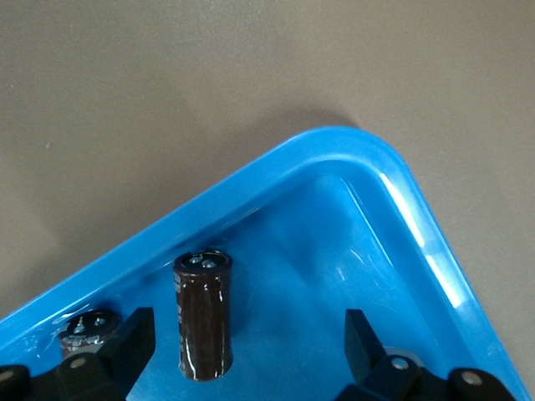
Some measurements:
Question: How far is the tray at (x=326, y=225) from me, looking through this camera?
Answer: 17.1 centimeters

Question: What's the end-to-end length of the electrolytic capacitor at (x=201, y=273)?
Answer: 6.4 centimeters

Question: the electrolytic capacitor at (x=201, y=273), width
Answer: 2.5 centimeters

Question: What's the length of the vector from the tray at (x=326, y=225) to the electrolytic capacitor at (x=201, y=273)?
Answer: 6.8 centimeters

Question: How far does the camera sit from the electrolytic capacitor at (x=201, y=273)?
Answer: 15.1 centimeters

